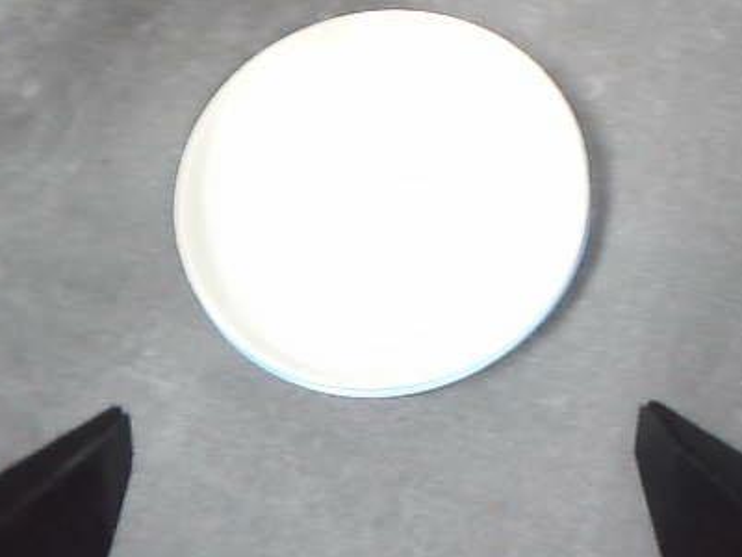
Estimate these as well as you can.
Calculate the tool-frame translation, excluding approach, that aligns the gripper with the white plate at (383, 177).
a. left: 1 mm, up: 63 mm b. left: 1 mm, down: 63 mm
b
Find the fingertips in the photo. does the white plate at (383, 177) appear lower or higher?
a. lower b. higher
b
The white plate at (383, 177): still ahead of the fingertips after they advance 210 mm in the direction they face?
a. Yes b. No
a
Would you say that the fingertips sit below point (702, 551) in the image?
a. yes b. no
b
